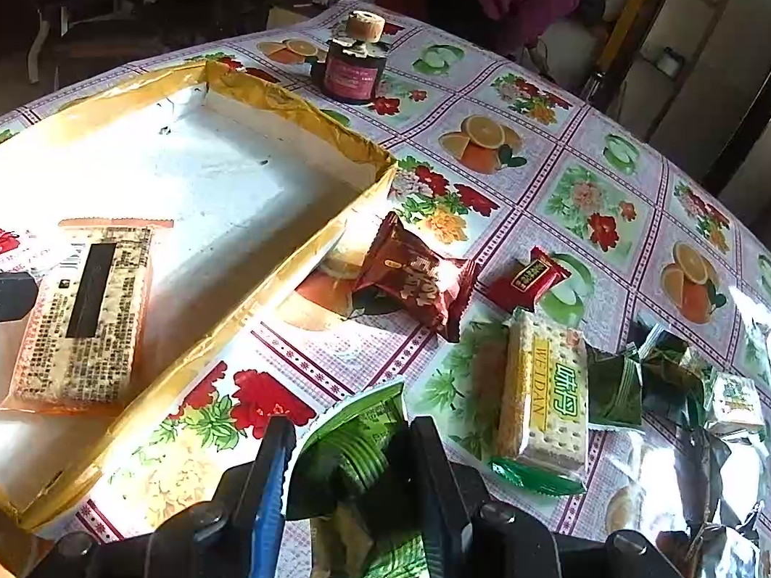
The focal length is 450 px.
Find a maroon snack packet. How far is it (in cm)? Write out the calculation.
Location: (434, 288)
Edge pixels: (369, 250), (468, 300)
Size in pixels = √((468 − 369)² + (300 − 250)²) = 111 px
Actual size ≈ 6.1 cm
Distance = focal length × actual size / size in pixels = 450 × 6.1 / 111 = 24.7 cm
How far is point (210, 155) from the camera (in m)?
0.293
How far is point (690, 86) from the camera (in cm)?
138.6
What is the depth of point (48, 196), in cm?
23.2
